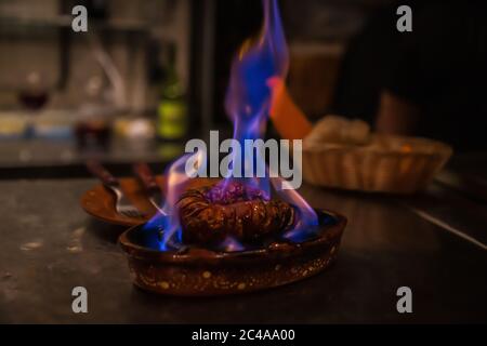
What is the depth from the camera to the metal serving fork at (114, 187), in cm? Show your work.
Edges: (90, 160), (133, 216)
Actual size parallel to the image plane ≈ 13.0 cm
Size in the image = √((133 - 90)² + (216 - 160)²) = 71 px
Focal length ≈ 660 px
Depth = focal length × actual size / size in the image = 660 × 13.0 / 71 = 120.8 cm
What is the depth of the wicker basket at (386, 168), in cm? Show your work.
Edges: (302, 152), (449, 159)
Actual size parallel to the image plane ≈ 30.6 cm
Size in the image = √((449 - 302)² + (159 - 152)²) = 147 px
Depth = focal length × actual size / size in the image = 660 × 30.6 / 147 = 137.4 cm
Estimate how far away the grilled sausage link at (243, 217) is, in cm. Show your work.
Edges: (178, 218), (291, 206)
Actual size parallel to the image plane ≈ 14.3 cm
Size in the image = √((291 - 178)² + (218 - 206)²) = 114 px
Depth = focal length × actual size / size in the image = 660 × 14.3 / 114 = 82.8 cm
